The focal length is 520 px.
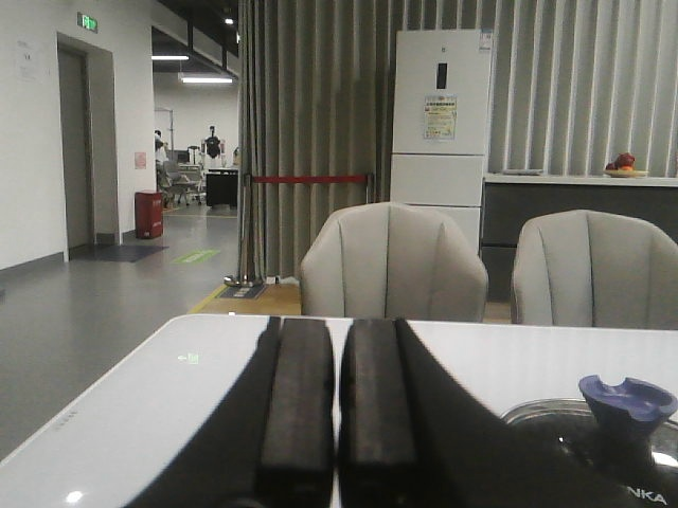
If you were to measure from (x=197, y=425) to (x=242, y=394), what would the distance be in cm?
52.4

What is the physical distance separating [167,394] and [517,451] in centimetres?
62.0

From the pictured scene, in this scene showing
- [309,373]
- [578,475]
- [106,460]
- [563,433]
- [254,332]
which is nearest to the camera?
[578,475]

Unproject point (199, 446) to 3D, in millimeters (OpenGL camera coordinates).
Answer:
(-19, -30, -72)

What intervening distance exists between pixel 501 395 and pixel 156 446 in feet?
1.33

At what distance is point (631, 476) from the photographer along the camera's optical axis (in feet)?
1.05

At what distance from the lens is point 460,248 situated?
135.2cm

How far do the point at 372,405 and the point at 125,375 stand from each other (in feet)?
2.17

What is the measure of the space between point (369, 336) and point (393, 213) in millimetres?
1358

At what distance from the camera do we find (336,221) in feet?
4.63

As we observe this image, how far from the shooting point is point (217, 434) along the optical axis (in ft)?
0.25

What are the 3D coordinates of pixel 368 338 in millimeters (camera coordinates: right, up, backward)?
(6, -22, -106)

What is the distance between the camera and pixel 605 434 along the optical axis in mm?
346

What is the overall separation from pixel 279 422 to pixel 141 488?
1.481 ft

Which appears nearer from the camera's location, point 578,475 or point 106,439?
point 578,475

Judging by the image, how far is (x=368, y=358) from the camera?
10.0 cm

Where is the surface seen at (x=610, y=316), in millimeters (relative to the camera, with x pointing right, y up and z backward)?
(696, -222, -1347)

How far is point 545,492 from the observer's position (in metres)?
0.06

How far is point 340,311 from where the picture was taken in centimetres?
137.0

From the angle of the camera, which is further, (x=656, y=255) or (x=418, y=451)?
(x=656, y=255)

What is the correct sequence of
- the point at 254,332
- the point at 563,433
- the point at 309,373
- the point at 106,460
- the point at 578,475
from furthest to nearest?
the point at 254,332, the point at 106,460, the point at 563,433, the point at 309,373, the point at 578,475

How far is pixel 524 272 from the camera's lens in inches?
50.94

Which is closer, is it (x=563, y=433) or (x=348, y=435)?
(x=348, y=435)
